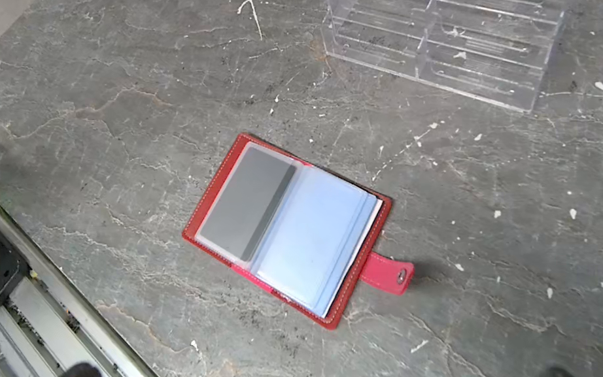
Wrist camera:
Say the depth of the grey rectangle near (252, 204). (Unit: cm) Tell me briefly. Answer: Measured from the camera, the grey rectangle near (252, 204) is 38.7 cm away.
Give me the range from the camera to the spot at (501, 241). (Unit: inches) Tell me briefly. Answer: From the viewpoint of this photo, the spot at (501, 241) is 12.7 in away.
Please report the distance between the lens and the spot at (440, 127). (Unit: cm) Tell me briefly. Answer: The spot at (440, 127) lies at roughly 36.7 cm from the camera.
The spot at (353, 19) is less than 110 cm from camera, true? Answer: yep
